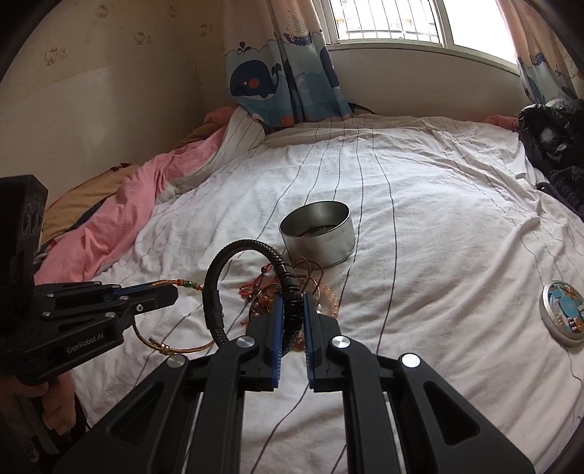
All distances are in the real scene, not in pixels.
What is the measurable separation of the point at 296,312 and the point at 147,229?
1.604 feet

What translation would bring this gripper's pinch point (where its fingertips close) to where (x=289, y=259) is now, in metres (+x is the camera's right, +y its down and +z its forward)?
(-0.005, -0.017, 0.179)

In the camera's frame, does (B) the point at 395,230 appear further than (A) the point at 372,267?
Yes

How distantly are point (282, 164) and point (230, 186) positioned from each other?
200mm

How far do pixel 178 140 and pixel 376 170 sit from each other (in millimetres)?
1028

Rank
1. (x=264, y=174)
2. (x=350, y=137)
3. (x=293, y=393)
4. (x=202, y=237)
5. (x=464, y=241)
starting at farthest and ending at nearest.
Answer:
(x=350, y=137)
(x=264, y=174)
(x=202, y=237)
(x=464, y=241)
(x=293, y=393)

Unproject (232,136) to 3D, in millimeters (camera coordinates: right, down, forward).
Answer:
(-227, -410, 754)

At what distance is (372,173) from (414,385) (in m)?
0.521

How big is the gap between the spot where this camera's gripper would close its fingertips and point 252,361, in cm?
6.0

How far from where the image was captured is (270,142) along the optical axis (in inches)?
33.33

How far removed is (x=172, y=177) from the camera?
0.595 meters

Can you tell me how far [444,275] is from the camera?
8.25 inches

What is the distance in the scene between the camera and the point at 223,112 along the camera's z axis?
835mm

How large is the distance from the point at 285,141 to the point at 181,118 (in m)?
0.676

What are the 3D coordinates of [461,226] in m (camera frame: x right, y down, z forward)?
(0.247, -0.026, 0.260)

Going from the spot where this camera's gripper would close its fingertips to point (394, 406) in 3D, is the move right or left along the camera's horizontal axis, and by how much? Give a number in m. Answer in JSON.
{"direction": "right", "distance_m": 0.034}

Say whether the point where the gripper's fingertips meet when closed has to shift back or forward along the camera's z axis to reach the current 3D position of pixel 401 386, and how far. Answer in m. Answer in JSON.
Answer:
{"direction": "back", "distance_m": 0.071}

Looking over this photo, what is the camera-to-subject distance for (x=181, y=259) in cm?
33.8

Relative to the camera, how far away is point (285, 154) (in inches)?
29.30

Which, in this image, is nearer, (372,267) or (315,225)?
(372,267)

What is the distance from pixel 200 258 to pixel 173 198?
1.297 feet

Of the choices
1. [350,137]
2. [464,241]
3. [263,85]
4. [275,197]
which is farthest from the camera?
[263,85]

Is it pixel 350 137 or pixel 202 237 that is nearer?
pixel 202 237

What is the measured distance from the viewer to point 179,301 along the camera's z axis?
25.9cm

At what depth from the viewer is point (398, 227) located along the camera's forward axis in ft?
0.974

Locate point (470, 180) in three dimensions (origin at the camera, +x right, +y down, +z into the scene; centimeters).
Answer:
(44.4, -16.2, 41.4)

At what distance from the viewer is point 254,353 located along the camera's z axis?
7.4 centimetres
